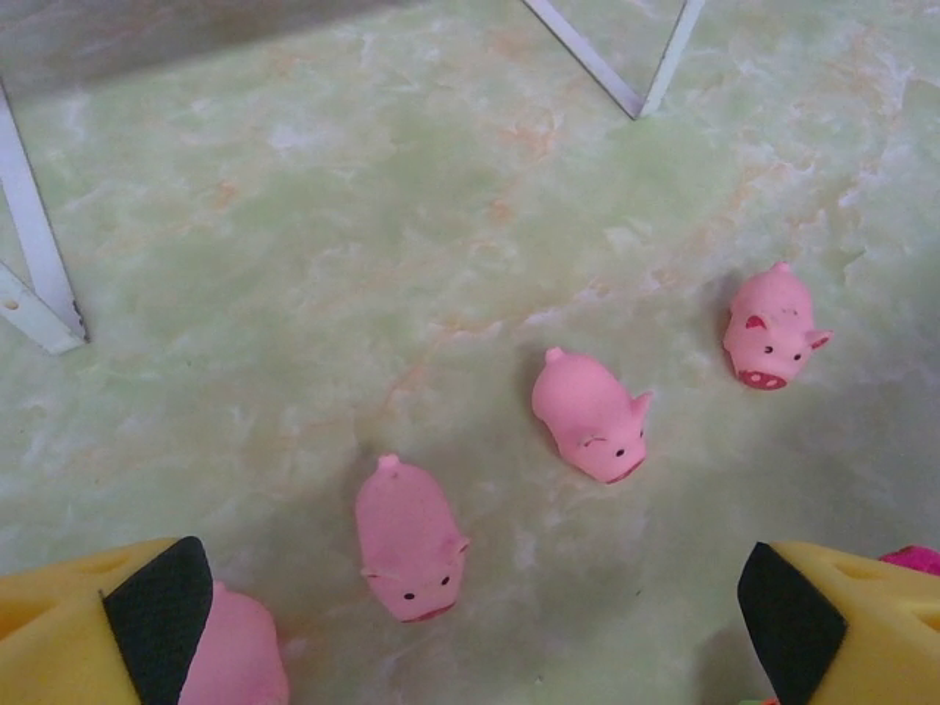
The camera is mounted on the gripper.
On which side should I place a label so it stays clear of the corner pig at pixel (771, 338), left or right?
Left.
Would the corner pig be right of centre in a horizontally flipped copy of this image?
No.
